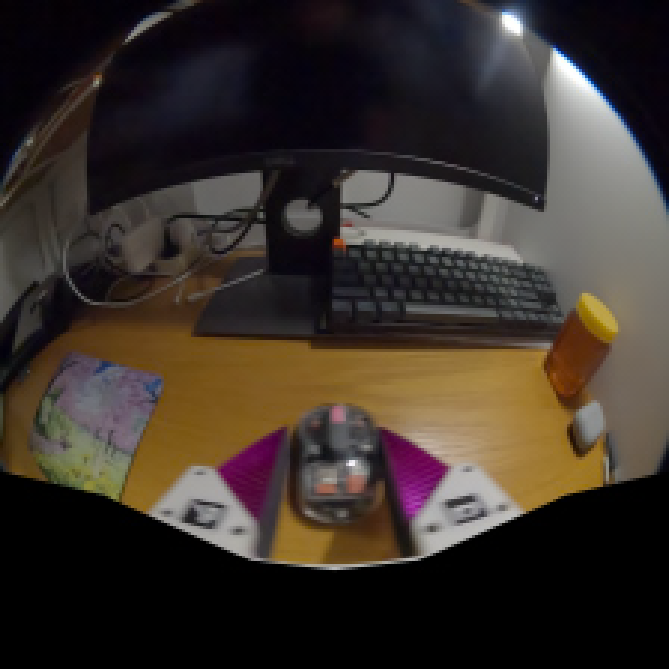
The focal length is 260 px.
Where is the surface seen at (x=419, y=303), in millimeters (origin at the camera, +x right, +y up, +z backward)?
(89, 32, -264)

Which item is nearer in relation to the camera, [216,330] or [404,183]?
[216,330]

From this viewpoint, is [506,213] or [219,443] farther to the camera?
[506,213]

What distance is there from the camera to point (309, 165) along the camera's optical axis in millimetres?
193

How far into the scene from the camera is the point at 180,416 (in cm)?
20.9

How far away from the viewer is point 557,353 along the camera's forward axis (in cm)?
23.1

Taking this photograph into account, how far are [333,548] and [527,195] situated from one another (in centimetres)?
36.3

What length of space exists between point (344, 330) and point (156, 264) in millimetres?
388

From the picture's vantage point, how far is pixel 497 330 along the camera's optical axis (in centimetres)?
26.9

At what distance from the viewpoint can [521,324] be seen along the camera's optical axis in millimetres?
264

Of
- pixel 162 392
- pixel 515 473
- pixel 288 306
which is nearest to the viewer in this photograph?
pixel 515 473

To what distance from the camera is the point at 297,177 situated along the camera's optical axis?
28.2cm

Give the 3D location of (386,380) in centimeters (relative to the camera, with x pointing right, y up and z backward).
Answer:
(5.1, -4.6, -25.1)

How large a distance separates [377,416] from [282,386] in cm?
9.3

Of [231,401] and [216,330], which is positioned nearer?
[231,401]

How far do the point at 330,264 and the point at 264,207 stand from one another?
0.123 meters

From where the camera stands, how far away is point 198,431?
0.200m

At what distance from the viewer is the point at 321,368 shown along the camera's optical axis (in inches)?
10.29

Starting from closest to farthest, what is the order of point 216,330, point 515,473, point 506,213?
point 515,473 < point 216,330 < point 506,213

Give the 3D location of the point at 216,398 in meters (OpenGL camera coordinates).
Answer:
(-0.114, -0.063, -0.228)

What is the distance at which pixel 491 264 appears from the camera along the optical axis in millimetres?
313

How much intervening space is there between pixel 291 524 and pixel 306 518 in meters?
0.012

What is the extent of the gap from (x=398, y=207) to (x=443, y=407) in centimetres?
40.4
